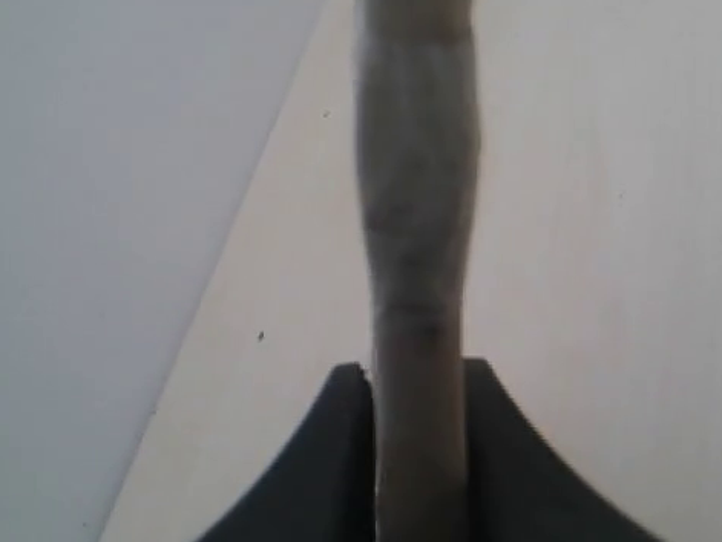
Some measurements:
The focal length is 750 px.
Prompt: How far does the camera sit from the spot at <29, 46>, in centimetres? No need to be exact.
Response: 27 centimetres

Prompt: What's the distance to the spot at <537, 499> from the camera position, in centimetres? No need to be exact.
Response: 8 centimetres

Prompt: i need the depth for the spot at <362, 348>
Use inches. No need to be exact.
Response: 9 inches

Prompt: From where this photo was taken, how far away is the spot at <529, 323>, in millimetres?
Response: 198 millimetres

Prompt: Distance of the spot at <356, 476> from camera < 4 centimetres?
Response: no

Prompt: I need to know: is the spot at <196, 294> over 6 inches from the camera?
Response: yes

